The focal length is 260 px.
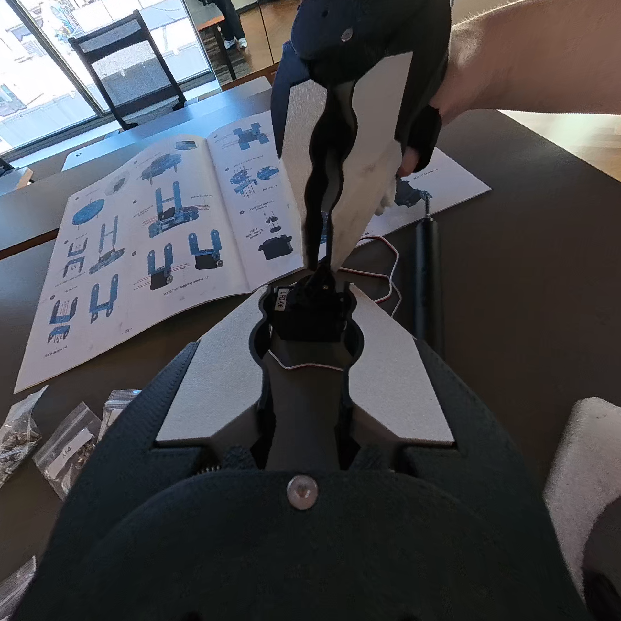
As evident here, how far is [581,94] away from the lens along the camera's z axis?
6.97 inches

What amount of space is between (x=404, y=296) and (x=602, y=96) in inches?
7.48

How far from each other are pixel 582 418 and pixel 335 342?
11.9cm

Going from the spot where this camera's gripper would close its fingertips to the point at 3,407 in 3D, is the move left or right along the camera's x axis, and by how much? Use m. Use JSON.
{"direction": "left", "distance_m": 0.239}

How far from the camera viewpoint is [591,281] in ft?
0.52

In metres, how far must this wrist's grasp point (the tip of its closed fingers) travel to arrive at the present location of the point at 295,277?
0.06

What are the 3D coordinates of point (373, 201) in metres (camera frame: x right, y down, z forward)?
(0.030, -0.052, 0.123)

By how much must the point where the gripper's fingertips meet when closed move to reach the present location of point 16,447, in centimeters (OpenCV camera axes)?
(-20.0, 10.8, 2.5)

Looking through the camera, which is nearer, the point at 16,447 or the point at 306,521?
the point at 306,521

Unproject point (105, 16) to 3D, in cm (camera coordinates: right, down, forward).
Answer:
(-166.6, -239.4, 211.8)

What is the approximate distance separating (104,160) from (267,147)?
0.901 ft

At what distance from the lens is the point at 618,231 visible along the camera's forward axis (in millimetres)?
169

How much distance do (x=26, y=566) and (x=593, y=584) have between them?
272 millimetres

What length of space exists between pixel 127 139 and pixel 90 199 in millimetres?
1521

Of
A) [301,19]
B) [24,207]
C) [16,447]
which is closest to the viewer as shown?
[301,19]

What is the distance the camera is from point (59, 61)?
7.186 feet

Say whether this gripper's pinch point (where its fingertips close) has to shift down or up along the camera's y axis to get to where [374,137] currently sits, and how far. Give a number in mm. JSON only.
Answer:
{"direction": "up", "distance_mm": 65}

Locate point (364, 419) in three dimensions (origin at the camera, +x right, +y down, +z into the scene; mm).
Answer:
(14, 28, 68)

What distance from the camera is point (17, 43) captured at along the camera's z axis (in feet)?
6.83

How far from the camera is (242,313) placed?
0.357ft

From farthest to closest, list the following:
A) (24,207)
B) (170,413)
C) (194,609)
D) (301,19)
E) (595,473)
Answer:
(24,207) → (301,19) → (595,473) → (170,413) → (194,609)

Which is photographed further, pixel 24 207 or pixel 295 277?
pixel 24 207

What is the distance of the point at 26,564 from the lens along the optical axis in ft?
0.47

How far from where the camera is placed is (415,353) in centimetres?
8.8

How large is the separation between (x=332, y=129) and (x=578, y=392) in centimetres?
18.6

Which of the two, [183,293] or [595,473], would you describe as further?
[183,293]

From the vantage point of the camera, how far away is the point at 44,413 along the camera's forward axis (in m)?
0.19
